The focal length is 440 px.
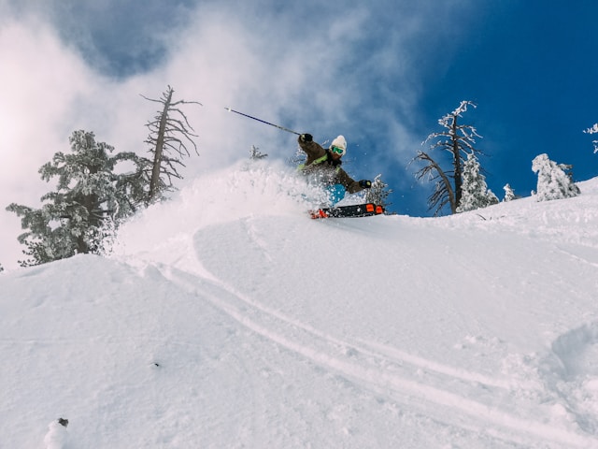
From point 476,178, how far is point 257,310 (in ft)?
77.1

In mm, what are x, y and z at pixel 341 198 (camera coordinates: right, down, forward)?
(954, -577, 9875)

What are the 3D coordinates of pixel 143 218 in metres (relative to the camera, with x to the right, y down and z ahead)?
(-3.60, -0.14, 10.19)

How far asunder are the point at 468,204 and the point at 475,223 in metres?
17.1

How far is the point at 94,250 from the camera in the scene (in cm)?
1831

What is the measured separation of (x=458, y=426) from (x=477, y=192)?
2419 cm

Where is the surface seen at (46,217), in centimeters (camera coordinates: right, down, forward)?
(-1006, -28, 1750)

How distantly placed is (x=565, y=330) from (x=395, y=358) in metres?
1.93

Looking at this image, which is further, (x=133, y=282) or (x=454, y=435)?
(x=133, y=282)

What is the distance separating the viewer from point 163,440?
9.46 ft

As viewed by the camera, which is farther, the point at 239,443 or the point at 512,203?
the point at 512,203

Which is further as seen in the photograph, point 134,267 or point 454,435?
point 134,267

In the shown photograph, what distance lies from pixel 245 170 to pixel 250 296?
6078 mm

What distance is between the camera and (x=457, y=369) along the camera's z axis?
3891 mm

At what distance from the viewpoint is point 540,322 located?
4.79 m

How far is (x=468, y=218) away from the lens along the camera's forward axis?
10.6 m

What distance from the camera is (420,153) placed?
84.1ft

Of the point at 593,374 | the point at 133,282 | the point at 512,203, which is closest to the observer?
the point at 593,374

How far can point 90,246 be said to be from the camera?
18.2m

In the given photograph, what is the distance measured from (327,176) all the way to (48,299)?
641 centimetres

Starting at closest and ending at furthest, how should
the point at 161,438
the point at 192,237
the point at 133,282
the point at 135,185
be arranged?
the point at 161,438, the point at 133,282, the point at 192,237, the point at 135,185

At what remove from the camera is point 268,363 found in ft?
12.8

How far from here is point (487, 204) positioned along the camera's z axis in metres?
25.5
